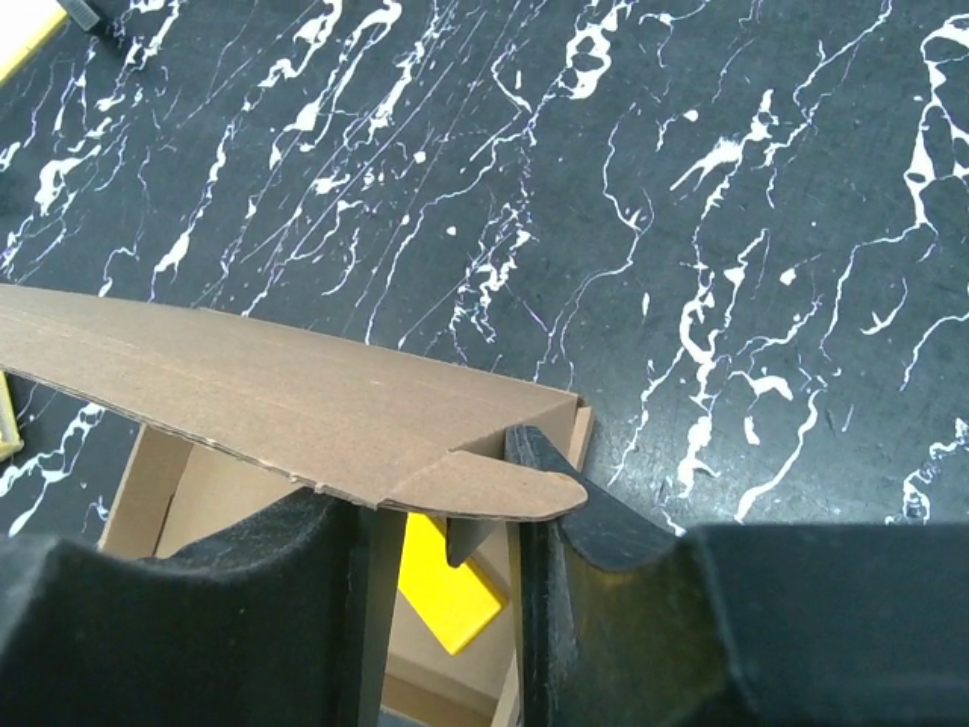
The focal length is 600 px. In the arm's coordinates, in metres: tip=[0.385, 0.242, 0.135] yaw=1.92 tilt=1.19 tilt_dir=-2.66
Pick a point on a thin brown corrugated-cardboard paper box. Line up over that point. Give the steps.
Thin brown corrugated-cardboard paper box: pixel (253, 409)
Where the gripper would land: (453, 436)
Gap right in the picture ≈ -0.023 m
Gap up in the picture ≈ -0.002 m
Picture right, in the arm's axes = (cos(yaw), sin(yaw)) = (cos(1.92), sin(1.92)) = (-0.342, 0.940)
Picture up, in the arm's axes = (-sin(yaw), cos(yaw)) = (-0.940, -0.342)
Move = gap right × picture right + gap up × picture up = -0.023 × (-0.342, 0.940) + (-0.002) × (-0.940, -0.342) = (0.010, -0.021) m
New position = tip + move = (0.385, 0.242) + (0.010, -0.021) = (0.395, 0.221) m
Length of the move = √(0.010² + (-0.021)²) = 0.023 m
Lined up before the move (within 0.02 m)? 0.023 ≥ 0.02, so no
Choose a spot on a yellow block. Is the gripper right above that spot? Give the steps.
Yellow block: pixel (456, 599)
Where the gripper would land: (453, 436)
Gap right in the picture ≈ -0.033 m
Gap up in the picture ≈ -0.047 m
Picture right, in the arm's axes = (cos(yaw), sin(yaw)) = (cos(1.92), sin(1.92)) = (-0.342, 0.940)
Picture up, in the arm's axes = (-sin(yaw), cos(yaw)) = (-0.940, -0.342)
Move = gap right × picture right + gap up × picture up = -0.033 × (-0.342, 0.940) + (-0.047) × (-0.940, -0.342) = (0.055, -0.015) m
New position = tip + move = (0.385, 0.242) + (0.055, -0.015) = (0.440, 0.227) m
Length of the move = √(0.055² + (-0.015)²) = 0.057 m
Lined up (within 0.02 m)? 0.057 ≥ 0.02, so no
